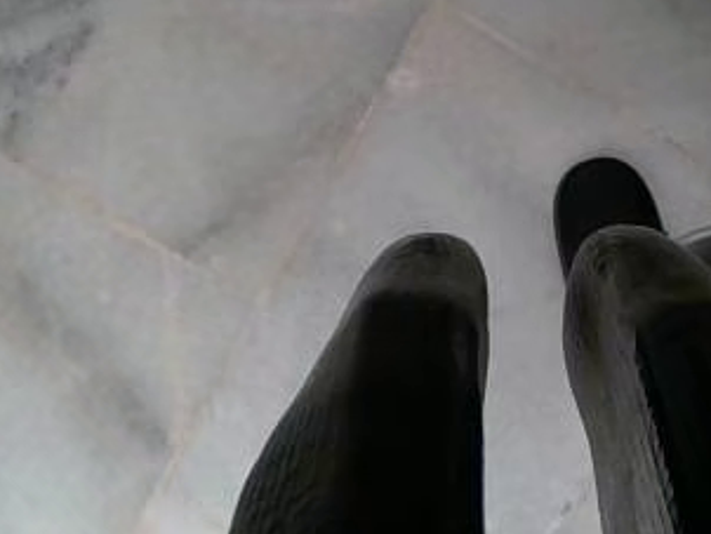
Measured from the camera, the pale tiled floor seen at (48, 109) is 0.72 meters away.
The distance from the camera to point (434, 5) is 0.66 meters.
The distance separating point (434, 5) and point (375, 27) is roughly 0.04 meters.
Along the camera's viewing axis, point (375, 27) is 0.67 meters out.
In this image, the depth of point (672, 3) is roughly 0.63 meters.
